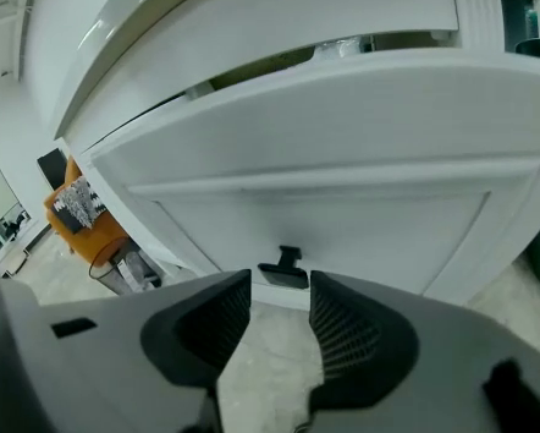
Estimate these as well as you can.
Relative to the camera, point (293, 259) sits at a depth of 118 mm.
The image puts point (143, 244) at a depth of 682 mm.
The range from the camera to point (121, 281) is 780 mm.
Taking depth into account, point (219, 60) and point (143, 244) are 762 mm apart.
